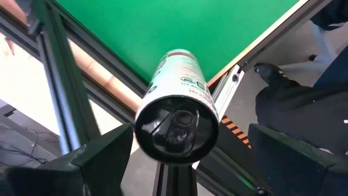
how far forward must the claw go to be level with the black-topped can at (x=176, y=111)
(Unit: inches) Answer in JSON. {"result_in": 0.5}
